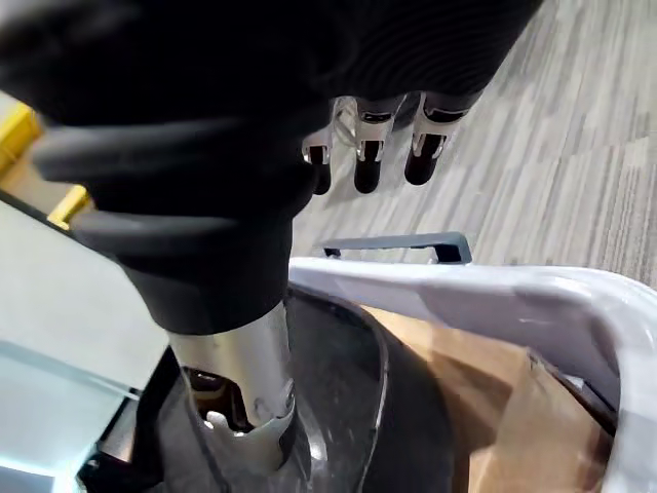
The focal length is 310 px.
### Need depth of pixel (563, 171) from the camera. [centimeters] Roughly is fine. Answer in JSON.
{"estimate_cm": 79}

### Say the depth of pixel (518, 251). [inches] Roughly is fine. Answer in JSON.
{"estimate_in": 30}

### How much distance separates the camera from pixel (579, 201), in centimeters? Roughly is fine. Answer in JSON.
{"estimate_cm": 71}

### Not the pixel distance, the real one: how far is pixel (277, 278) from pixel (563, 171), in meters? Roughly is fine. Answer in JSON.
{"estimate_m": 0.98}

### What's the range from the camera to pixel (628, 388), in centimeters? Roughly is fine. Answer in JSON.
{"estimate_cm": 11}

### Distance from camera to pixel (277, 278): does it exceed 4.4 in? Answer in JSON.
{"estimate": false}

